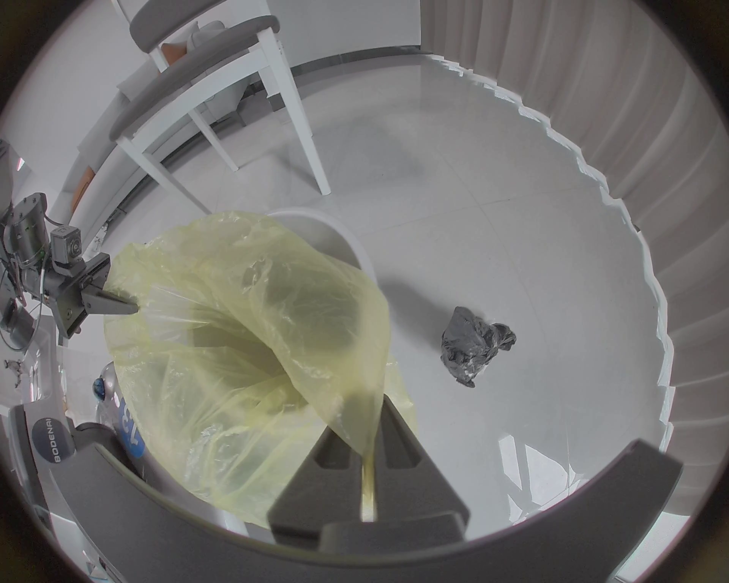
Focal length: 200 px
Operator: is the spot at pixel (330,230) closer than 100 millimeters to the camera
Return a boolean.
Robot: False
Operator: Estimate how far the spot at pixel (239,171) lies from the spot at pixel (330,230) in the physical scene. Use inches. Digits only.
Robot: 31.2
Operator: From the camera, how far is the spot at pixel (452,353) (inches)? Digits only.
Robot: 10.5
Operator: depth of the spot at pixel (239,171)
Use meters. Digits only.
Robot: 0.642
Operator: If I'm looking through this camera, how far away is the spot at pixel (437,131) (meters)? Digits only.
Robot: 0.569
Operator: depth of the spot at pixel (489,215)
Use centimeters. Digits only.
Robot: 44.0
